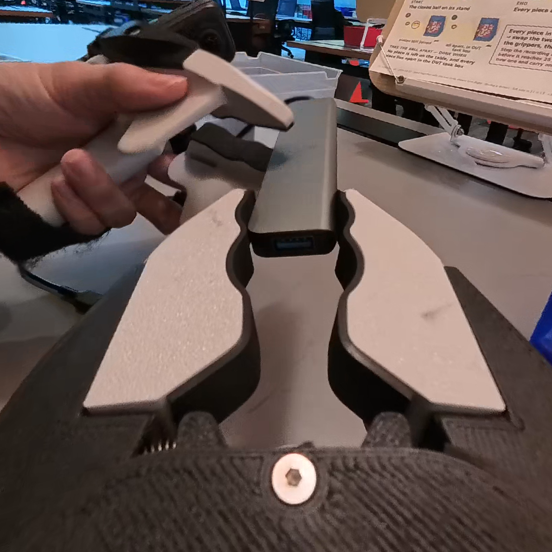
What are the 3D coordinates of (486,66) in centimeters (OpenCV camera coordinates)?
(24.0, -24.1, 37.9)

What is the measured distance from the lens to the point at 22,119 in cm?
17.4

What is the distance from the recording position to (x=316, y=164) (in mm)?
137

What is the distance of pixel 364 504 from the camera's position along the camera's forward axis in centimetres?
5.3

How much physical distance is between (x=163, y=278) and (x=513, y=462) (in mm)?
75

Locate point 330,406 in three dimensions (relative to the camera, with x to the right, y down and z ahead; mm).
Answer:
(29, 63, 205)

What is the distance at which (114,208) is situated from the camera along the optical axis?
19.3 centimetres

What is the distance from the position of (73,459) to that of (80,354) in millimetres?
20

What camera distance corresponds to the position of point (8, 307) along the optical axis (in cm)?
25.1

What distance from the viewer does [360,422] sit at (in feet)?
0.650

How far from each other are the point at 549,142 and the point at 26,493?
22.05 inches

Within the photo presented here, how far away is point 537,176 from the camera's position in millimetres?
465

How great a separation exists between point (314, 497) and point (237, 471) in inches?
0.42

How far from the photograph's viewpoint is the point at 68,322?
9.59 inches

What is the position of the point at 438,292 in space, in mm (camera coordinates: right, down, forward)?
(37, 3, 85)

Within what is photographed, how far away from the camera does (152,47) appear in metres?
0.160
